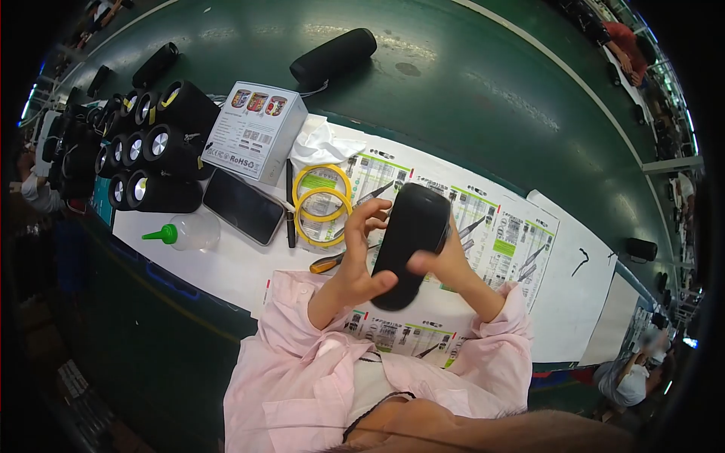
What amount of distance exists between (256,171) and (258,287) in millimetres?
203

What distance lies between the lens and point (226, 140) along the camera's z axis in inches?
11.23

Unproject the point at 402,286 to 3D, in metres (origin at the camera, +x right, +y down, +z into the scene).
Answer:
(0.054, 0.067, 0.275)

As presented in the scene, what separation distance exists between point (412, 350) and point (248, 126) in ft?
1.539

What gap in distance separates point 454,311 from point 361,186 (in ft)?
0.919

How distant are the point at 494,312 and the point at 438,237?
0.183m

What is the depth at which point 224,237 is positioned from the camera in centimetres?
37.0

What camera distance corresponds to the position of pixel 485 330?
324 millimetres

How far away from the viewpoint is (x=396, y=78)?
366mm

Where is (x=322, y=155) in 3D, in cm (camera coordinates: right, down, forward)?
(-5.7, -12.0, 34.7)

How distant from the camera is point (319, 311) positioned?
0.301m

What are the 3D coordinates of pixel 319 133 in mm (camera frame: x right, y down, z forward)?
(-63, -161, 350)

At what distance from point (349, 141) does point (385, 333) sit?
0.337 meters

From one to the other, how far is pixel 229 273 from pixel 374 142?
346 mm

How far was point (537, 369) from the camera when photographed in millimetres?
390

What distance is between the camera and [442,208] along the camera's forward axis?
0.791 ft

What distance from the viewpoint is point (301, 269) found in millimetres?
370

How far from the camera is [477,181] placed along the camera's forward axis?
0.364 m
